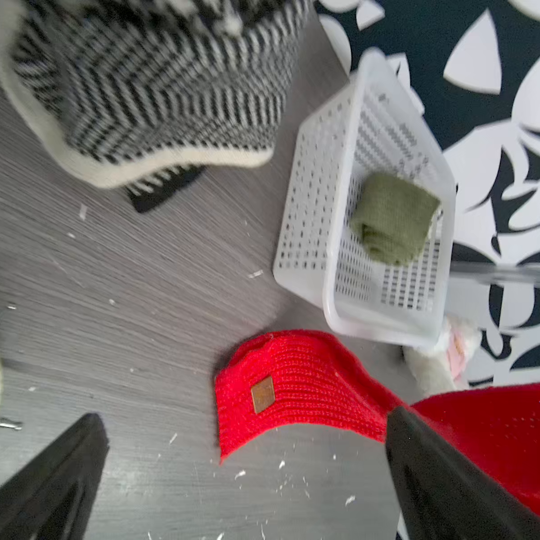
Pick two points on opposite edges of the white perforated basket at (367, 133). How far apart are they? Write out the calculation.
Real size ≈ 26.4 cm
Edge pixels: (350, 335), (397, 81)
Size in pixels = √((397 - 350)² + (335 - 81)²) = 258 px
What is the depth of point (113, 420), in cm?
24.4
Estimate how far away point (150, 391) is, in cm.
26.5
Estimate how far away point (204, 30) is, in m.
0.159
